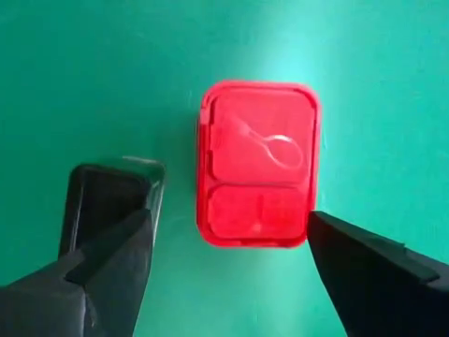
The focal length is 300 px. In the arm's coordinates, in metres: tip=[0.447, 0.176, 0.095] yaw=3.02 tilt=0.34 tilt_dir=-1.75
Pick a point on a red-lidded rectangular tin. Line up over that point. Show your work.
Red-lidded rectangular tin: at (258, 163)
Going straight down, the gripper lands at: (231, 220)
Error right in the image ≈ 0.010 m
Error up in the image ≈ 0.021 m
Image right, in the arm's axes = (cos(yaw), sin(yaw)) = (cos(3.02), sin(3.02)) = (-0.993, 0.121)
Image up, in the arm's axes = (-sin(yaw), cos(yaw)) = (-0.121, -0.993)
Move = error right × image right + error up × image up = 0.010 × (-0.993, 0.121) + 0.021 × (-0.121, -0.993) = (-0.012, -0.020) m
Target = tip + move = (0.447, 0.176) + (-0.012, -0.020) = (0.435, 0.156) m
Length of the move = √((-0.012)² + (-0.020)²) = 0.023 m
Already lined up (within 0.02 m)? 0.023 ≥ 0.02, so no
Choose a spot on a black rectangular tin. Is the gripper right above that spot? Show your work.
Black rectangular tin: at (108, 200)
Going straight down, the gripper lands at: (231, 220)
Error right in the image ≈ -0.045 m
Error up in the image ≈ 0.008 m
Image right, in the arm's axes = (cos(yaw), sin(yaw)) = (cos(3.02), sin(3.02)) = (-0.993, 0.121)
Image up, in the arm's axes = (-sin(yaw), cos(yaw)) = (-0.121, -0.993)
Move = error right × image right + error up × image up = -0.045 × (-0.993, 0.121) + 0.008 × (-0.121, -0.993) = (0.044, -0.013) m
Target = tip + move = (0.447, 0.176) + (0.044, -0.013) = (0.491, 0.163) m
Length of the move = √(0.044² + (-0.013)²) = 0.046 m
Lined up (within 0.02 m)? 0.046 ≥ 0.02, so no
